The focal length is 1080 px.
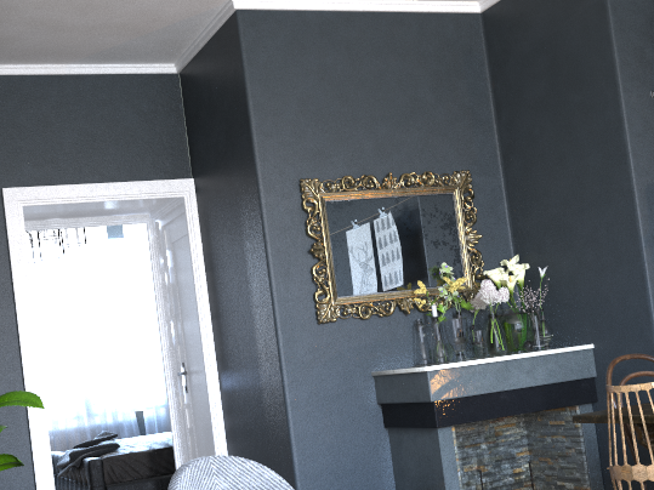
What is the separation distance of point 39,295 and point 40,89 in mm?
4613

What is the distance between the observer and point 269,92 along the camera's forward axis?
18.8ft

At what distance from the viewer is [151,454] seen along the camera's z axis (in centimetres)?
817

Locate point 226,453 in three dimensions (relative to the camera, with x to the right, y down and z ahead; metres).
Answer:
(-0.61, 1.26, 6.47)

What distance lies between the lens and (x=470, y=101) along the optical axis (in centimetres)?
621

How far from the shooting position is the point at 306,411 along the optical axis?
5.54 m

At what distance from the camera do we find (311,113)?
5805 mm

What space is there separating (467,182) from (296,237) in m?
1.09

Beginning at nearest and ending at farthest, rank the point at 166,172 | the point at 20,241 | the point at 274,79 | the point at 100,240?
the point at 274,79
the point at 20,241
the point at 166,172
the point at 100,240

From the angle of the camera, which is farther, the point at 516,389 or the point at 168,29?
the point at 168,29

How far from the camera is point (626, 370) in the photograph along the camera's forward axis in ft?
17.5

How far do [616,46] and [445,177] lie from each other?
3.98ft

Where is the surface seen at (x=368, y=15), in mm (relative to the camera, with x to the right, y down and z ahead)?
(228, -1268, 6032)

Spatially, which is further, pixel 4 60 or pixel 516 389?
pixel 4 60

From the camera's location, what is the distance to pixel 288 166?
18.7 ft

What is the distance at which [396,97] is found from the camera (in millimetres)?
6027

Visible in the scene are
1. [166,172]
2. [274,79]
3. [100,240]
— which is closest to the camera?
[274,79]

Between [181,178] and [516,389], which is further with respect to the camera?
[181,178]

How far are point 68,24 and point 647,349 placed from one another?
3.42 meters

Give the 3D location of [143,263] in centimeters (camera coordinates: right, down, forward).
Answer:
(-190, 20, 1115)

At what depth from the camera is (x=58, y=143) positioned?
640 cm

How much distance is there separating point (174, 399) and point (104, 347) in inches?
143

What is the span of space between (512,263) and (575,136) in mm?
841
